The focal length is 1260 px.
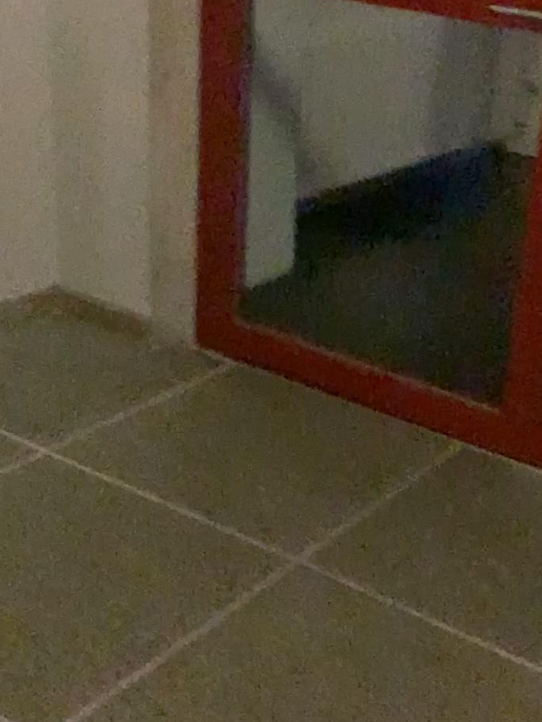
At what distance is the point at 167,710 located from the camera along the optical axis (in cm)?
215

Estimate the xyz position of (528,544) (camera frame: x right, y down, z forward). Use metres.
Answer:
(0.55, 0.39, 2.66)

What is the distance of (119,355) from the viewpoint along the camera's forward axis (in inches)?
137

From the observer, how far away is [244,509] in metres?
2.77

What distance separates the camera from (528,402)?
2848mm

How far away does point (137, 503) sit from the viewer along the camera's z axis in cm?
278

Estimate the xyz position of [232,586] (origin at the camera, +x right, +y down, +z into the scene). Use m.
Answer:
(-0.07, 0.44, 2.50)

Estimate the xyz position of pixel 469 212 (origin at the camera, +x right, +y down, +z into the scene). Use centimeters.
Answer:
(76, -57, 479)

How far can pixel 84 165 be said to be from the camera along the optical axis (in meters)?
3.57

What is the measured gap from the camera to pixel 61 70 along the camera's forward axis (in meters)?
3.51

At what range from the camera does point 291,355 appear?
335 centimetres

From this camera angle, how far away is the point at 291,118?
421 cm
